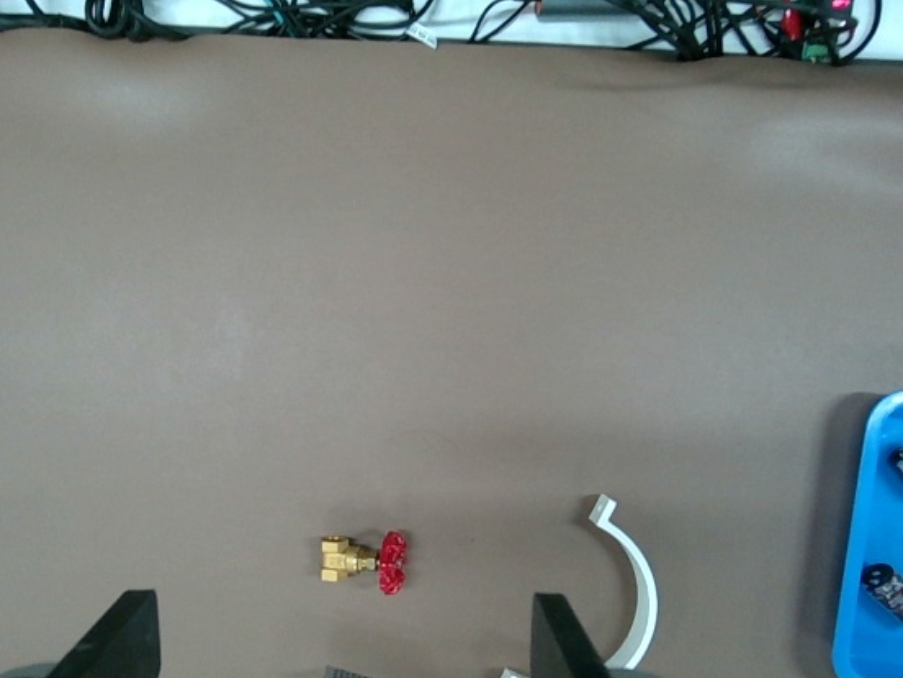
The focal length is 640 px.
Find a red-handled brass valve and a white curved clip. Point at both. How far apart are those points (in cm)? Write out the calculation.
Red-handled brass valve: at (344, 557), depth ≈ 53.8 cm
White curved clip: at (632, 650), depth ≈ 54.0 cm
Offset in the image plane ≈ 25.9 cm
Depth offset = 54.0 − 53.8 = 0.2 cm
Straight-line distance = √(offset in the image plane² + depth offset²) = √(25.9² + 0.2²) = 25.9 cm
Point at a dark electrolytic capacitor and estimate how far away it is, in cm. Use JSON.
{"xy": [879, 590], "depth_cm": 53.4}
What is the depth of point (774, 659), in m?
0.559
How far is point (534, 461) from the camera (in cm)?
56.2
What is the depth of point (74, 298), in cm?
56.6
